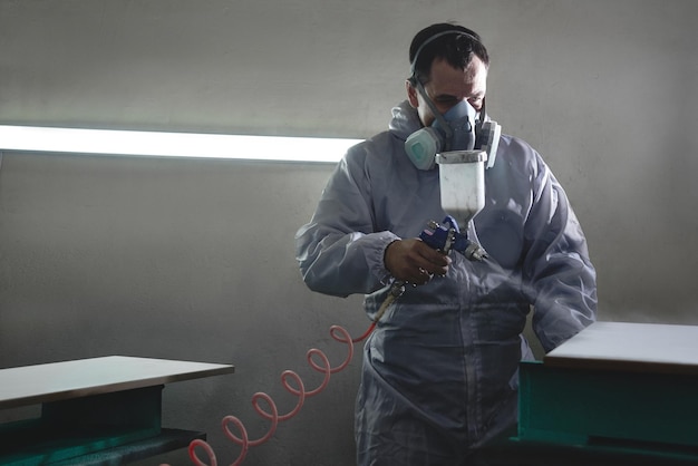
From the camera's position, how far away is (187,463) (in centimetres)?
270

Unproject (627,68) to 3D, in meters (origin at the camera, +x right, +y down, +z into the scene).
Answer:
(0.90, -0.53, 2.57)

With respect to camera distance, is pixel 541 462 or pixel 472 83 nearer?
pixel 541 462

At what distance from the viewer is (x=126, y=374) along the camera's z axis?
81.2 inches

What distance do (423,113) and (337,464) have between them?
1332mm

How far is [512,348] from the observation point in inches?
68.6

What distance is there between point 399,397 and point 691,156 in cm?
140

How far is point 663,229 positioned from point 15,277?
2.20 metres

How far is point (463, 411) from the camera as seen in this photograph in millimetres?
1668

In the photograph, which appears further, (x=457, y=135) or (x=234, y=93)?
(x=234, y=93)

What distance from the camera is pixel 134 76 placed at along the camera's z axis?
280cm

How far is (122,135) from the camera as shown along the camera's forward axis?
8.84ft

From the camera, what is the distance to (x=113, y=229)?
2779mm

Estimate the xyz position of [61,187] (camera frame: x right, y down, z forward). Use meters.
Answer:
(-1.01, -0.16, 2.81)

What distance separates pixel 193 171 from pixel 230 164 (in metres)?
0.13

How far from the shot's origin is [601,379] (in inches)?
36.2

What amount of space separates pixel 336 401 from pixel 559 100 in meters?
1.24

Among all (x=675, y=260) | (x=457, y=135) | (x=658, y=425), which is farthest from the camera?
(x=675, y=260)

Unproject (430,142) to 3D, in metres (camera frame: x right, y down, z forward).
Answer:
(0.18, -0.20, 1.74)

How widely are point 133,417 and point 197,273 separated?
0.73 m

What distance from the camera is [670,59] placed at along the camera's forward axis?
255 cm

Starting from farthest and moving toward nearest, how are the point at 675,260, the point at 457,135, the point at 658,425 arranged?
1. the point at 675,260
2. the point at 457,135
3. the point at 658,425
